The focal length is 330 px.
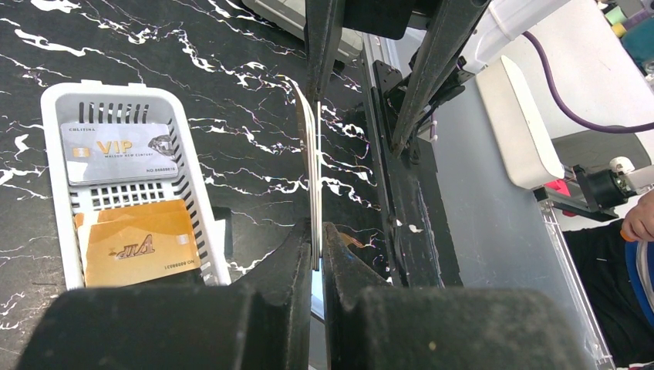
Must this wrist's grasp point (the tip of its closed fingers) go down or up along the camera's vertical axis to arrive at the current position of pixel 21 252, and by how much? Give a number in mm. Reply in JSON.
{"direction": "down", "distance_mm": 30}

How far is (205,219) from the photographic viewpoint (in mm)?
288

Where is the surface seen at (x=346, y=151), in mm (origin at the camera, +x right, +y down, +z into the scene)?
(38, -54, 488)

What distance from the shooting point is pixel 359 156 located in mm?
500

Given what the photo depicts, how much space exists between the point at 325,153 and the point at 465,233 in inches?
11.73

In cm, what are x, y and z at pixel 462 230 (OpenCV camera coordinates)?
(24.4, 7.4, 57.3)

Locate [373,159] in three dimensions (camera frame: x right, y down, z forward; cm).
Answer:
(8.2, -4.5, 51.8)

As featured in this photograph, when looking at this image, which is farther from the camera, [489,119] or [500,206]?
[489,119]

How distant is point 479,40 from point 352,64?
21.1 cm

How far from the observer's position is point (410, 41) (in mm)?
757

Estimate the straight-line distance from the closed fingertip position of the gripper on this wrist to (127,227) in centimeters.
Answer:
20.5

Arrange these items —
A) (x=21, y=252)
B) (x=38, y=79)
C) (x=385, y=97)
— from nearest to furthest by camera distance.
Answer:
(x=21, y=252) < (x=38, y=79) < (x=385, y=97)

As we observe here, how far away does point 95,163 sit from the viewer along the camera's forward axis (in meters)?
0.281

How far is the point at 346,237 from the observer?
417 mm

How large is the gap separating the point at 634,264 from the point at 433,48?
1063 millimetres

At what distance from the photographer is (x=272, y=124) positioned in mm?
428

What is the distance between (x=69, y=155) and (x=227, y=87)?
19.3 cm

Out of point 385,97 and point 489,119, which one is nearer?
point 385,97

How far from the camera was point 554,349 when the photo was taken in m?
0.030

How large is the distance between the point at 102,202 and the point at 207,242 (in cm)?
9.5

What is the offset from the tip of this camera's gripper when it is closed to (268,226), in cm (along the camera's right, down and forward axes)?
(-5.6, 2.4, 21.8)

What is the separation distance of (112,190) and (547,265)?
805 mm

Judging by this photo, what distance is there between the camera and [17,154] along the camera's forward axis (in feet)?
0.868

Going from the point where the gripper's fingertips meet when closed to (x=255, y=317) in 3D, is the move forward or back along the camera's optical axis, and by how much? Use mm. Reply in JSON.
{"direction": "back", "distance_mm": 111}

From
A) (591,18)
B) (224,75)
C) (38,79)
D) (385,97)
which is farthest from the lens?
(591,18)

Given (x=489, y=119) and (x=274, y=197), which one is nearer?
(x=274, y=197)

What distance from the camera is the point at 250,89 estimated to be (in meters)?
0.432
